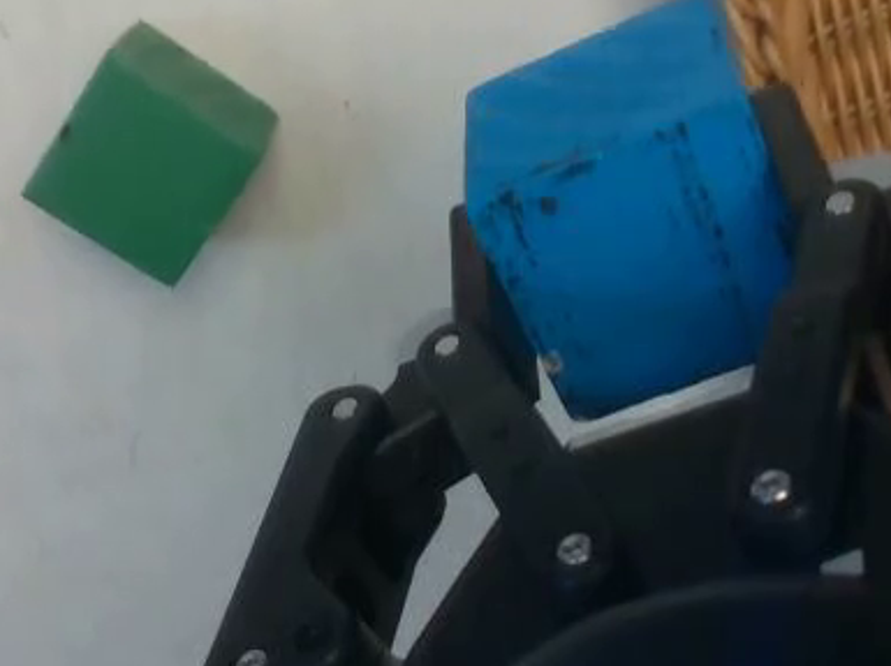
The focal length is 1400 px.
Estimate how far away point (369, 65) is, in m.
0.43
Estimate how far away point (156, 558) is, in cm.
51.1
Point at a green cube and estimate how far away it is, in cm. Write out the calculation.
Location: (160, 144)
Opposite edges: (100, 242), (207, 69)
Size in the image = √((207 − 100)² + (242 − 69)²) = 203 px
True size ≈ 6.1 cm
Distance from the camera = focal length × true size ÷ size in the image = 1400 × 6.1 ÷ 203 = 42.1 cm
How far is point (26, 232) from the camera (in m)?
0.46
